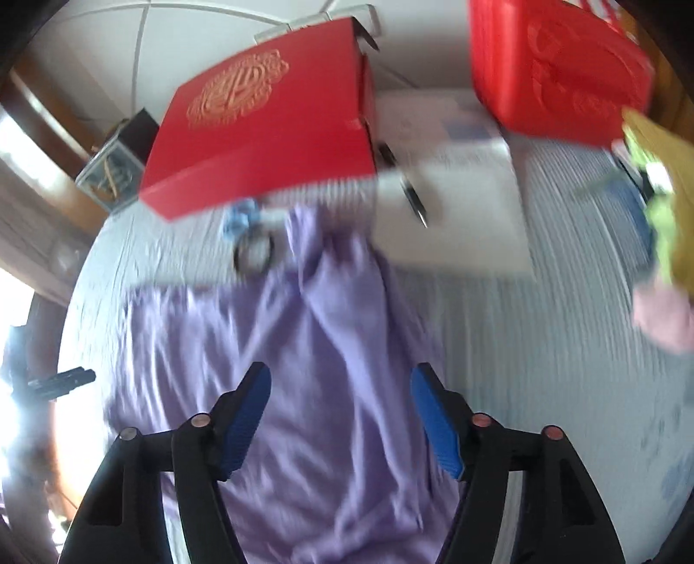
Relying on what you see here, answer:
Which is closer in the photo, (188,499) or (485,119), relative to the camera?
(188,499)

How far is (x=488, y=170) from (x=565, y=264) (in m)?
0.136

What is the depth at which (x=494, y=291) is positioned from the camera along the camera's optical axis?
20.5 cm

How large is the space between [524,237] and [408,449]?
0.714 feet

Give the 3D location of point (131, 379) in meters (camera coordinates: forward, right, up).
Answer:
(0.272, -0.290, -0.117)

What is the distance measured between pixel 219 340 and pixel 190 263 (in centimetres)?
12.7

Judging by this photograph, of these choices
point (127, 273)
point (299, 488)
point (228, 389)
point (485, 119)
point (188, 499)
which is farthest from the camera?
point (127, 273)

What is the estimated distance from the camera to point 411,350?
0.675ft

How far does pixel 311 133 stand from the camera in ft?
0.754

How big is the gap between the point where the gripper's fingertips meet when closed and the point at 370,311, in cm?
9.0

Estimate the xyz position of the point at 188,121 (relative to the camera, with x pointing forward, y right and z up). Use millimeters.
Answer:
(271, -213, 242)

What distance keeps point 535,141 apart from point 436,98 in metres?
0.171

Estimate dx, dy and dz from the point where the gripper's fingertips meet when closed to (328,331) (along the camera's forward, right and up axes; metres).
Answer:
(0.089, -0.012, 0.006)

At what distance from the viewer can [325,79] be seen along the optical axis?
8.66 inches

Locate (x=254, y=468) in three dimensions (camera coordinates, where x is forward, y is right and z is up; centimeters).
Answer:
(19.6, -7.8, -15.7)

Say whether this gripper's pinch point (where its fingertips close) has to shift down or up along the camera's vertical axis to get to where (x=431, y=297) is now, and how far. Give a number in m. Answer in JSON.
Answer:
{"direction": "up", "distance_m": 0.034}

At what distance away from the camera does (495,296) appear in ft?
0.665

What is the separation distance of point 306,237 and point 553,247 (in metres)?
0.252

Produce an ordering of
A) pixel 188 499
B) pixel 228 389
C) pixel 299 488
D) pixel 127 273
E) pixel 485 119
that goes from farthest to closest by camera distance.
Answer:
pixel 127 273
pixel 485 119
pixel 228 389
pixel 299 488
pixel 188 499

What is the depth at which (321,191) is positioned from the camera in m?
0.295

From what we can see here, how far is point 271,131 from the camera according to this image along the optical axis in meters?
0.231

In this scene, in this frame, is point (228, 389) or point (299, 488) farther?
point (228, 389)

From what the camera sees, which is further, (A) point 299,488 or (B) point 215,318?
(B) point 215,318

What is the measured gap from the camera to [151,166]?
28.5 cm

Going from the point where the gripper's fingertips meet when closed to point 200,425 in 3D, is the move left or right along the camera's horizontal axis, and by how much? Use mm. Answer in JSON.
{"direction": "left", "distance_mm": 45}

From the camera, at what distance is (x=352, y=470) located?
0.180m

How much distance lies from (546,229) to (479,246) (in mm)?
85
